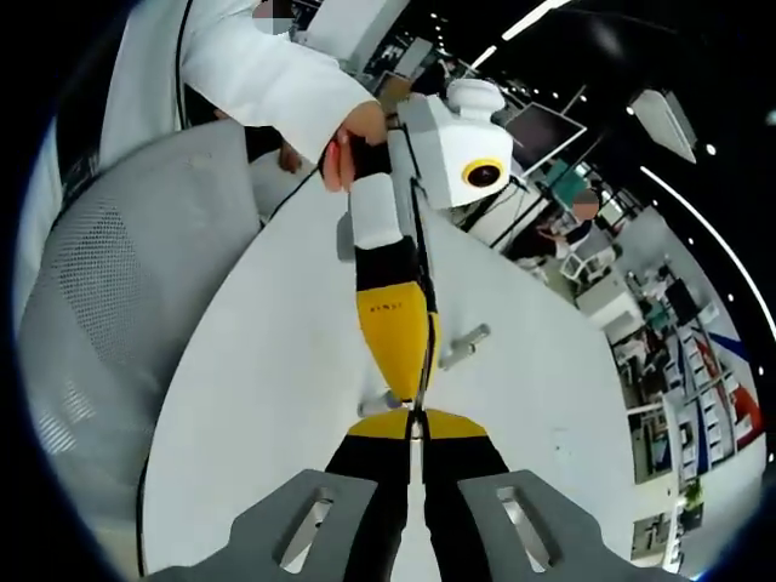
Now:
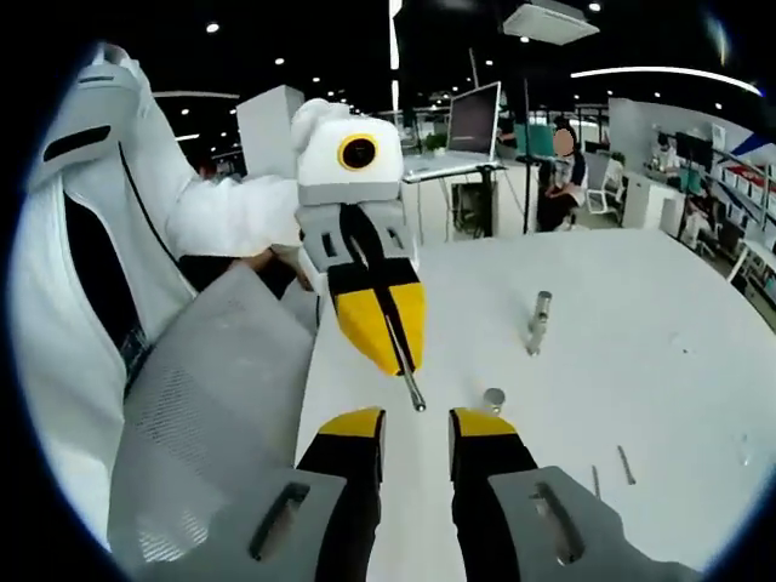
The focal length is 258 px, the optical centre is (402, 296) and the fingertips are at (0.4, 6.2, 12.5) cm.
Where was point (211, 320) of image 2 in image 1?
[174, 165]
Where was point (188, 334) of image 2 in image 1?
[144, 171]
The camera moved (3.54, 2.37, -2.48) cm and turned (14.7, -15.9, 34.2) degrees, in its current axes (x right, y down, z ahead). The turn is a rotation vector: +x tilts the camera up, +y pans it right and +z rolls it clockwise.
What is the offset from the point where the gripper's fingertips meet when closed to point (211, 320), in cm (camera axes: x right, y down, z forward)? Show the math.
Same point in image 1: (174, 165)
Lens distortion: too large to triangulate
Depth by eye ≈ 24.6 cm
Right of the camera ≈ -22.9 cm
Down from the camera ≈ 2.9 cm
Offset = (right, down, depth) - fingertips = (-22.9, 2.9, 24.6) - (0.4, 6.2, 12.5) = (-23.3, -3.3, 12.1) cm
Would the fingertips close on that exact spot? no
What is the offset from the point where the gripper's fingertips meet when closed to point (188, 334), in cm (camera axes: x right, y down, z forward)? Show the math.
Same point in image 1: (144, 171)
Lens distortion: too large to triangulate
Depth by eye ≈ 21.5 cm
Right of the camera ≈ -24.3 cm
Down from the camera ≈ 4.2 cm
Offset = (right, down, depth) - fingertips = (-24.3, 4.2, 21.5) - (0.4, 6.2, 12.5) = (-24.7, -2.0, 9.0) cm
Would the fingertips close on that exact spot? no
